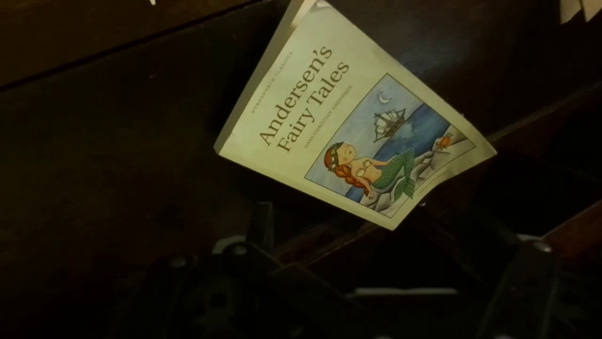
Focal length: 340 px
Which of the surface at (232, 115) and the surface at (558, 76) is at the greater distance from the camera?

The surface at (558, 76)

Say the depth of the surface at (234, 233). (Unit: centimetres) Roughly is fine.

33 centimetres

How much is the distance from the surface at (232, 115) to the surface at (581, 56), in centimetres? Roughly is fine.

45 centimetres

Need the closer of the surface at (581, 56) and the surface at (405, 72) to the camera.

The surface at (405, 72)

What depth does the camera see the surface at (131, 163) at, in centimetres? Roughly is fine.

27 centimetres

Please report the distance between the lens and the surface at (250, 92). (Unit: centimetres) Roughly is fine.

24 centimetres

I'd like to know the distance between the surface at (558, 76) and the surface at (250, 92). (Unit: centimetres) Roughly is fine.

41 centimetres

Roughly how far is the surface at (405, 72) from the surface at (234, 233) in the actual scene, in centimetres? Roughly is fine.

21 centimetres

